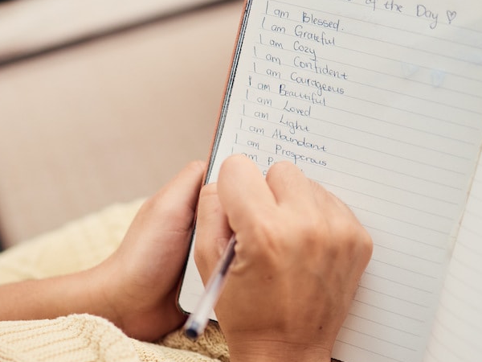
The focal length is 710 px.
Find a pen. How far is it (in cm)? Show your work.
Pixel: (210, 294)
Endpoints: (189, 337), (236, 237)
Span in the image = √((236 − 189)² + (337 − 237)²) = 110 px
Physical span ≈ 5.0 cm
Distance from the camera = focal length × physical span ÷ span in the image = 710 × 5.0 ÷ 110 = 32.3 cm
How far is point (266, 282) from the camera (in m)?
0.35
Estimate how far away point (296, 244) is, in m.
0.34
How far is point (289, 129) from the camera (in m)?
0.40
